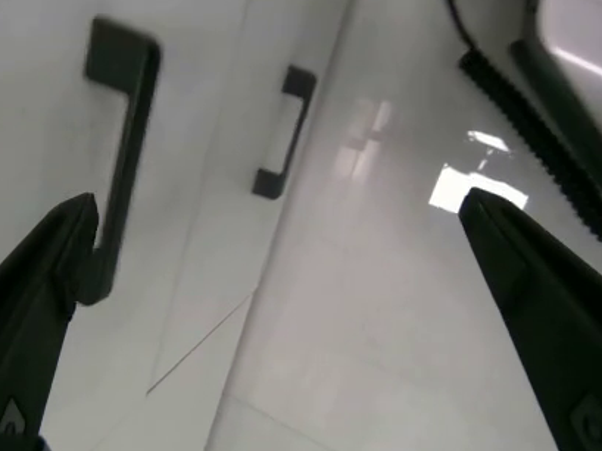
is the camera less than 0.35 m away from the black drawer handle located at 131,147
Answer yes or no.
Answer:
Yes.
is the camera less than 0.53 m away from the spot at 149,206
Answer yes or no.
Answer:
Yes.
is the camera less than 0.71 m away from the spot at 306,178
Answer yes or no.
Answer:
Yes.
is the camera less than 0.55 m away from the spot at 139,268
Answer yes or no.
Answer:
Yes.
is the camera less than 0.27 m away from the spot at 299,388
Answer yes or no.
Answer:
No.
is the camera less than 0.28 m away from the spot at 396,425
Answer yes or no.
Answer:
No.
